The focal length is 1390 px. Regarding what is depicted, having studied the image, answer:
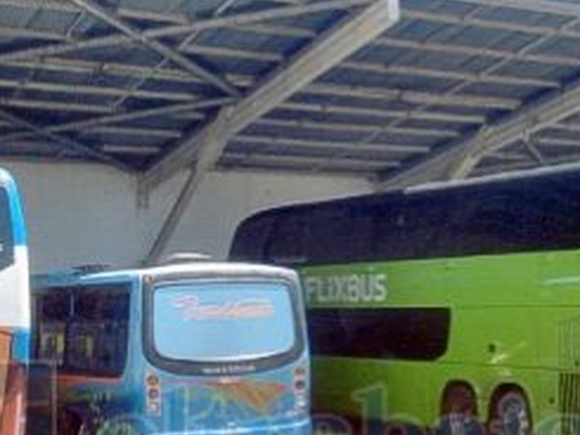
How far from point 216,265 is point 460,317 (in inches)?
148

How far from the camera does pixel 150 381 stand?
14.8m

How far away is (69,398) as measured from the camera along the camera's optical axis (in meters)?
16.8

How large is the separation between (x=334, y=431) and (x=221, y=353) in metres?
5.84

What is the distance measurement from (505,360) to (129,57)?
730 centimetres

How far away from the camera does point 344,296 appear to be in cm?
2000

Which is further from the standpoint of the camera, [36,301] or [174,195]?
[174,195]

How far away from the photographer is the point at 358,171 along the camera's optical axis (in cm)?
2885

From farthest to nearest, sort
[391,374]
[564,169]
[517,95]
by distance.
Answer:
[517,95], [391,374], [564,169]

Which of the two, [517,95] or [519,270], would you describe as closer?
[519,270]

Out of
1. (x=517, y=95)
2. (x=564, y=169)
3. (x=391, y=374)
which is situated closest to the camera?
(x=564, y=169)

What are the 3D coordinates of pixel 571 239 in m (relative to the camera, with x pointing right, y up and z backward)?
(3.24, -0.26, -15.91)

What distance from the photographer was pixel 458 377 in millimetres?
17748

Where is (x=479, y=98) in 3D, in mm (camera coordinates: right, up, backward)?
(3245, 2043, -23876)

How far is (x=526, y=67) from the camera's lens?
73.2 ft

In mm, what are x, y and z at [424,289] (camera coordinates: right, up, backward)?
(1781, -952, -18313)

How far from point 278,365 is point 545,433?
336 centimetres

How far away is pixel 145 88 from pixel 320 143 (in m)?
5.15

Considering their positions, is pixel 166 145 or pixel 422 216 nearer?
pixel 422 216

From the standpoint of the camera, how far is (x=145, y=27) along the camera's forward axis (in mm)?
19097

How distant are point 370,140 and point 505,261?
31.8 feet

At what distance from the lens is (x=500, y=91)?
23.6m

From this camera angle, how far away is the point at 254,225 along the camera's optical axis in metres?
22.8
